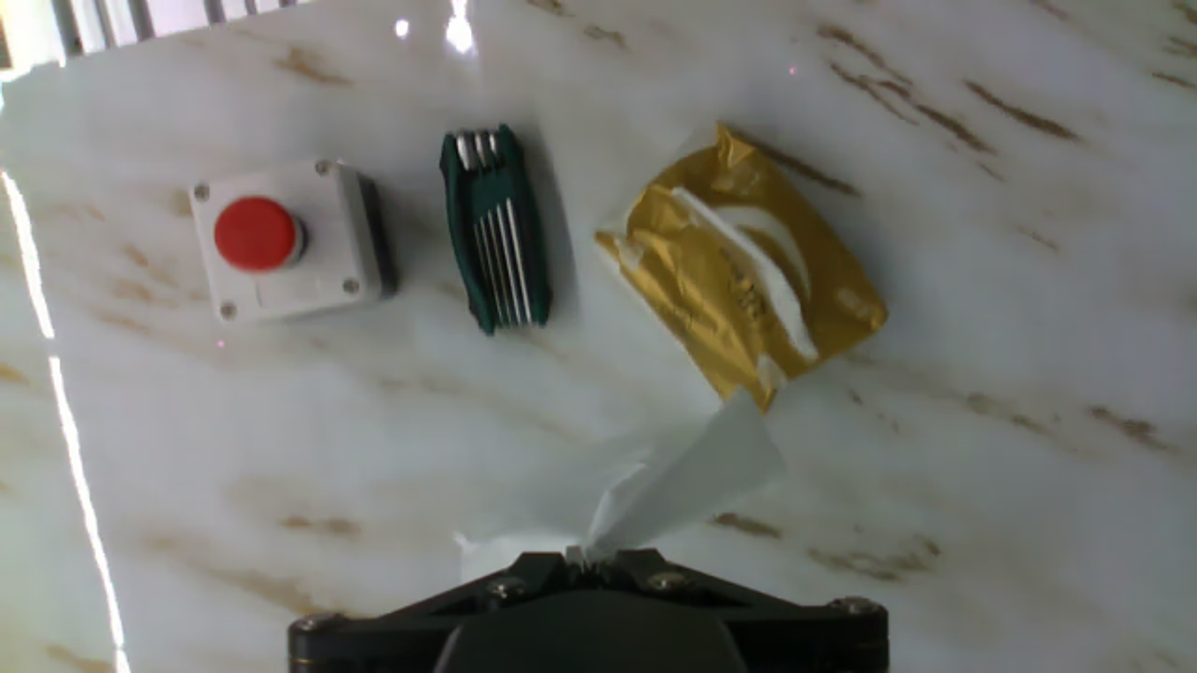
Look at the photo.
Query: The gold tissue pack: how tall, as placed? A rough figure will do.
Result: 0.07 m
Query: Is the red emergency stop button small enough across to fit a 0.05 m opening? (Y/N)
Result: Y
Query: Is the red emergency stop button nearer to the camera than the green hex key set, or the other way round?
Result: the red emergency stop button
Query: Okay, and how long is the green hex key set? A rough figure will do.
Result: 0.10 m
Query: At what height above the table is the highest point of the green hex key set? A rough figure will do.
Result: 0.02 m
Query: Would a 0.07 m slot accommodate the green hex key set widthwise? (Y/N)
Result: Y
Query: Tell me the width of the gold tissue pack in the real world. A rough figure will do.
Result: 0.12 m
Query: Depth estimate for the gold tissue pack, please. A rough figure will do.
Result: 0.40 m
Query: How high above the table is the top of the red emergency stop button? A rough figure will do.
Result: 0.10 m
